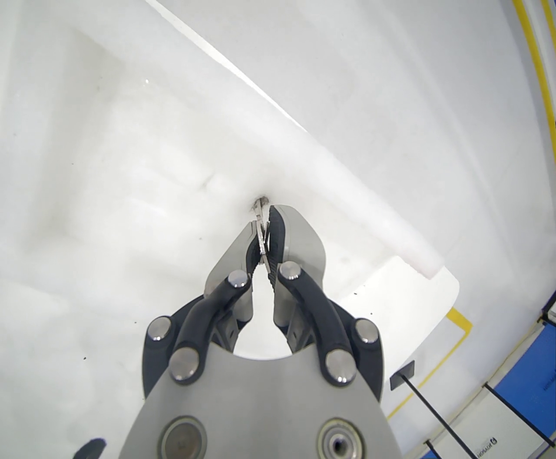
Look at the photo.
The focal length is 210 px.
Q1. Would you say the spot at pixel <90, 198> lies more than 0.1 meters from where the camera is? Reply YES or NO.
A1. YES

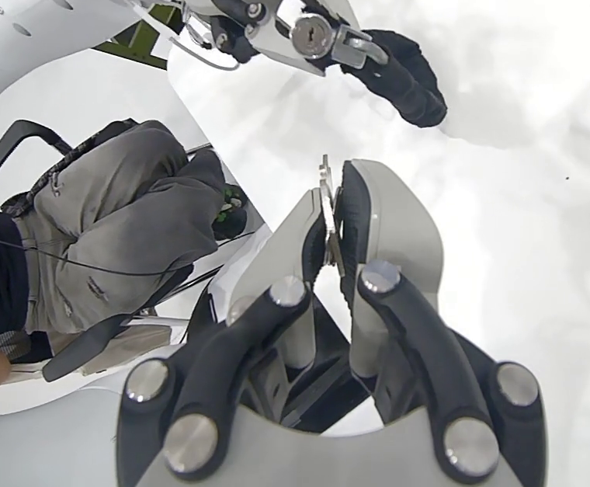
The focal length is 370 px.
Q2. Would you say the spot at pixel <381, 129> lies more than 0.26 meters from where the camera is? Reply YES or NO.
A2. YES

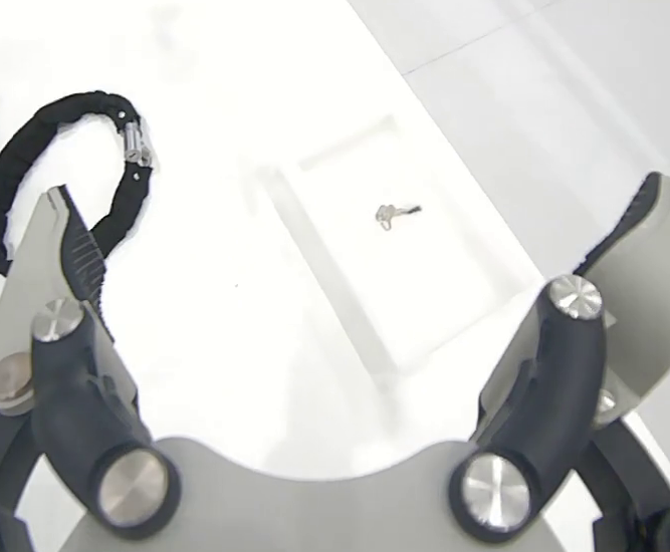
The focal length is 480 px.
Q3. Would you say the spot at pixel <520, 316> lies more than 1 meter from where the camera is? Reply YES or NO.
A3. NO

